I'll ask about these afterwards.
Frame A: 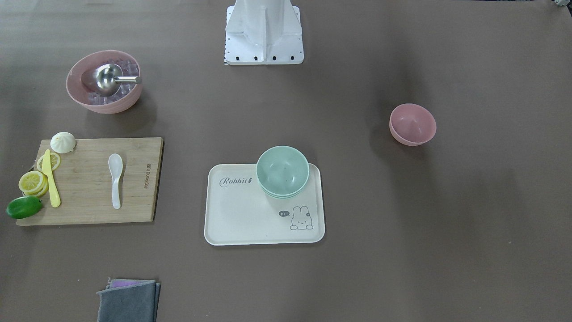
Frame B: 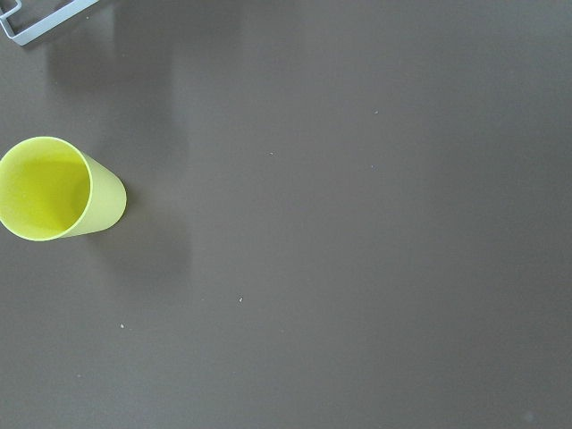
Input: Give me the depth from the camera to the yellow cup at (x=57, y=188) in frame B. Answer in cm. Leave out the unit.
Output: 35.6
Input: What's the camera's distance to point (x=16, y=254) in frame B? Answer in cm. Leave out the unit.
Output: 37.7
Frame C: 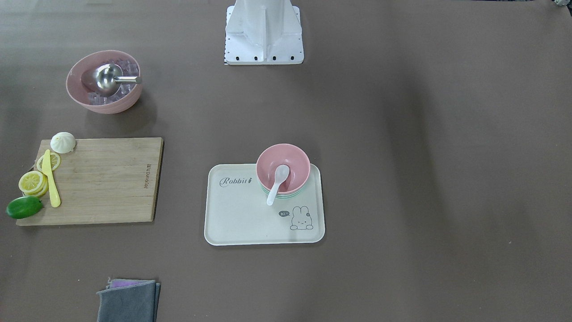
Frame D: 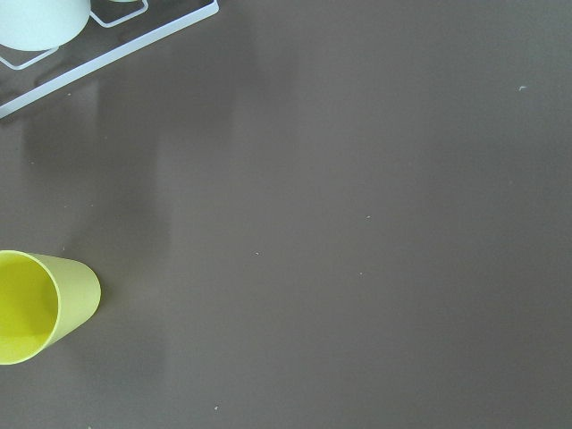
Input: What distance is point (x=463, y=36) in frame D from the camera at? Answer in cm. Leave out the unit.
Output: 36.9
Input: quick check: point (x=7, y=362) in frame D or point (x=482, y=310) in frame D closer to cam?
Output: point (x=7, y=362) in frame D
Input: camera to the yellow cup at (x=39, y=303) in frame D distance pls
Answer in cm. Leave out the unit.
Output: 34.5
